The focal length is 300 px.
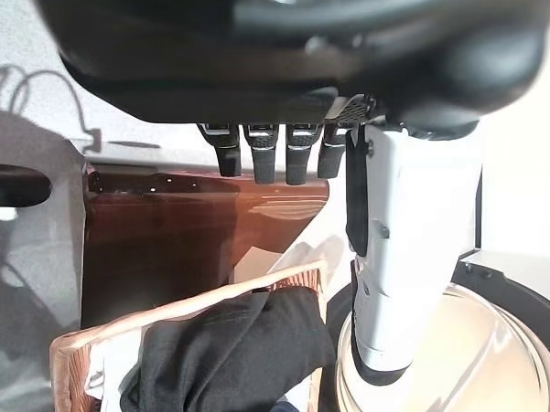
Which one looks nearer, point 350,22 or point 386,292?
point 350,22

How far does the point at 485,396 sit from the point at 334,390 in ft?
0.648

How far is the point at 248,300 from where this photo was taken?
247mm

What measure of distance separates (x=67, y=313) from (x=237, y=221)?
1.284 ft

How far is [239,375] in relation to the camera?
220 mm

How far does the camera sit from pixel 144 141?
54.2 cm

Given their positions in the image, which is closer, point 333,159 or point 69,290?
point 333,159

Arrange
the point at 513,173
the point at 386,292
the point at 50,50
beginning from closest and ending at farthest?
the point at 386,292 < the point at 50,50 < the point at 513,173

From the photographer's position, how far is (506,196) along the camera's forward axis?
1314mm

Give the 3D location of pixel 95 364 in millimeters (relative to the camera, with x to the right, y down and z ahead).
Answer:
(-115, 102, 193)

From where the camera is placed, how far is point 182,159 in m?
0.582

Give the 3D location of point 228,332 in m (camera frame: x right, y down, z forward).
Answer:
(-0.035, 0.095, 0.223)

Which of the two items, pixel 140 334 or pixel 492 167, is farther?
pixel 492 167

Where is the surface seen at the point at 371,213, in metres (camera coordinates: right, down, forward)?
(0.022, 0.002, 0.067)

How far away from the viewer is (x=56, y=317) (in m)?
0.491

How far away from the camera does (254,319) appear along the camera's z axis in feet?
0.786

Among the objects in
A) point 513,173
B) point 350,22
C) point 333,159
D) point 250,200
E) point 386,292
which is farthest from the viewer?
point 513,173

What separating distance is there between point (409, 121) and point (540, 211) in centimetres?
161.7

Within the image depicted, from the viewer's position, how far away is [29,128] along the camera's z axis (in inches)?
17.91

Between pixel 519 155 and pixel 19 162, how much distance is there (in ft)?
5.504

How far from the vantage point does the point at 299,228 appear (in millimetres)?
377

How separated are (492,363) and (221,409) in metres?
0.362

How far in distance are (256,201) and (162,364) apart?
6.62 inches
